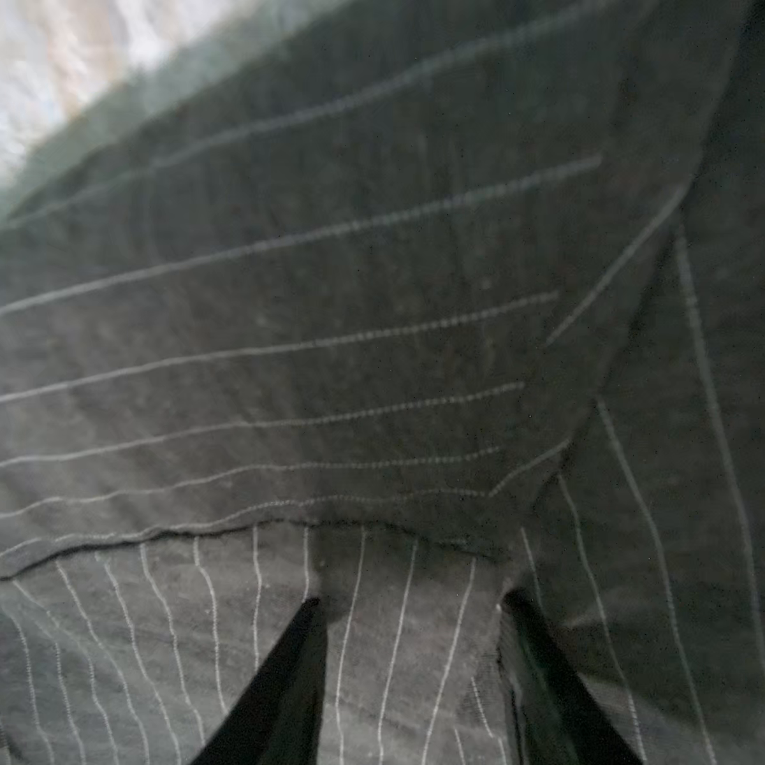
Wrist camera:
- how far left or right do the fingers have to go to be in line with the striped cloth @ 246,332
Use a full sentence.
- Centering the tool tip on the striped cloth @ 246,332 calls for a sideways translation of 27mm left.
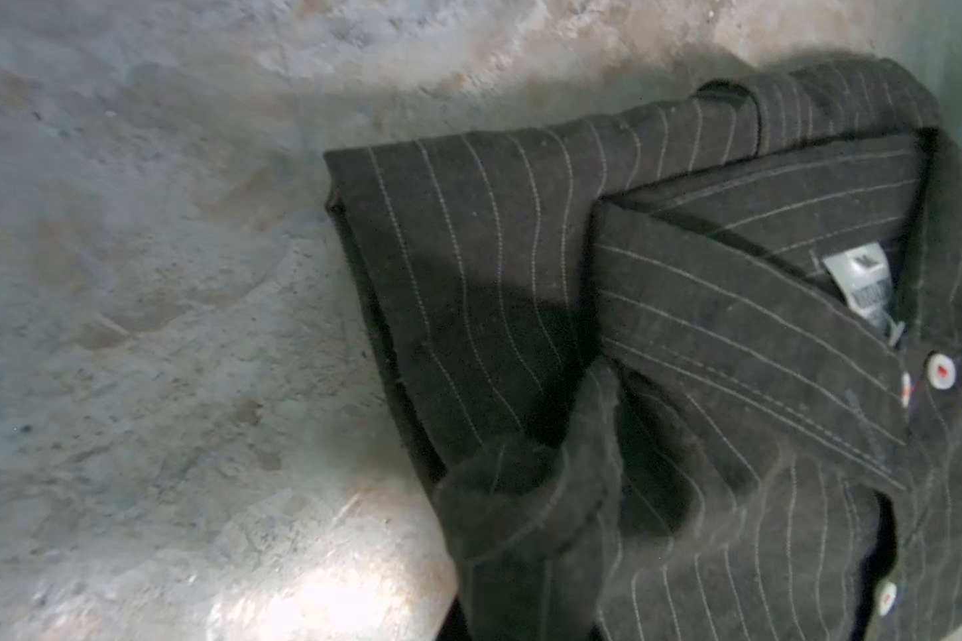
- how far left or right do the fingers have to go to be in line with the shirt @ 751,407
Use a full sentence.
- Centering the tool tip on the shirt @ 751,407 calls for a sideways translation of 62mm right.
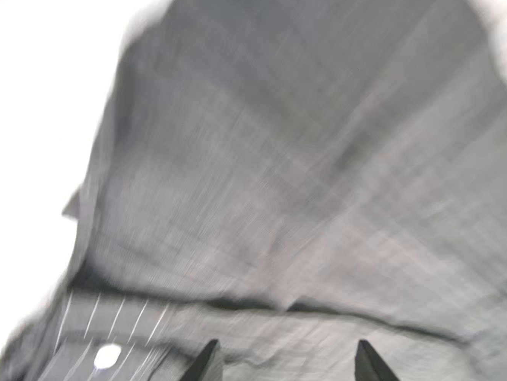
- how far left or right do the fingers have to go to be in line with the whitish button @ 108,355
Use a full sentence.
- Centering the tool tip on the whitish button @ 108,355 calls for a sideways translation of 118mm left.
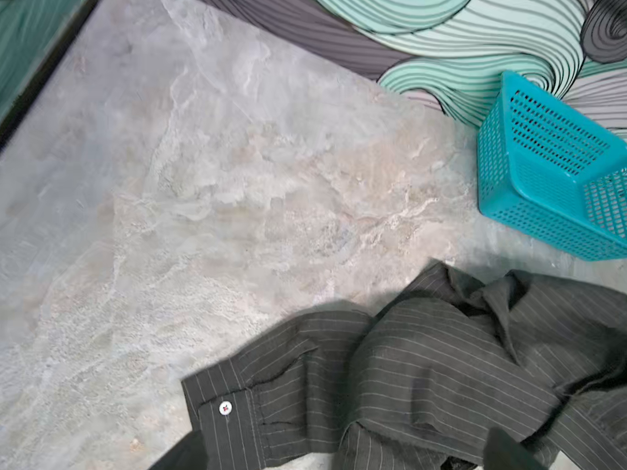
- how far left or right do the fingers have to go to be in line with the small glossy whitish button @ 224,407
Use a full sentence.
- Centering the tool tip on the small glossy whitish button @ 224,407 calls for a sideways translation of 117mm left.
